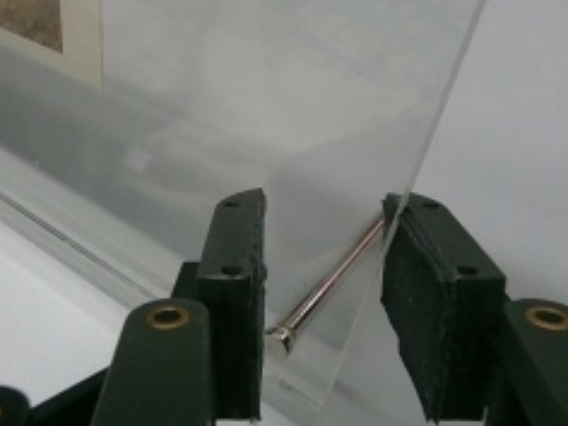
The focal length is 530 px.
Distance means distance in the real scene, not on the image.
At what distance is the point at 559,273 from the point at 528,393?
10.8 cm

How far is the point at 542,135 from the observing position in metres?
0.185

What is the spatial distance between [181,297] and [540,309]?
52mm

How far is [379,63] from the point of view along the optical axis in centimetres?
20.9

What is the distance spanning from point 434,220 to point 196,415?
5.4 centimetres

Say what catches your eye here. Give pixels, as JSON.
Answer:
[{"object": "panel", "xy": [277, 66]}]

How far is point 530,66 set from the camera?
205 mm

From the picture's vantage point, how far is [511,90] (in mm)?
198

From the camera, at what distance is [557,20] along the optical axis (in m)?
0.218

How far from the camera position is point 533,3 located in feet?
0.738

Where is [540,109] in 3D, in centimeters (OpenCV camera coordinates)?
(9.5, -3.8, 19.2)

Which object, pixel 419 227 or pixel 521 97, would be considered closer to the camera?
pixel 419 227

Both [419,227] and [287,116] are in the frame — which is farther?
[287,116]

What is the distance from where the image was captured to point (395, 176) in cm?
18.1

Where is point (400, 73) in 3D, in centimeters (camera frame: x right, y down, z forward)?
(4.6, -5.5, 20.6)

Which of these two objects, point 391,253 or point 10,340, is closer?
point 391,253

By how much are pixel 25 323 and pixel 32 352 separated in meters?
0.011

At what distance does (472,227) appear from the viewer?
16.6cm
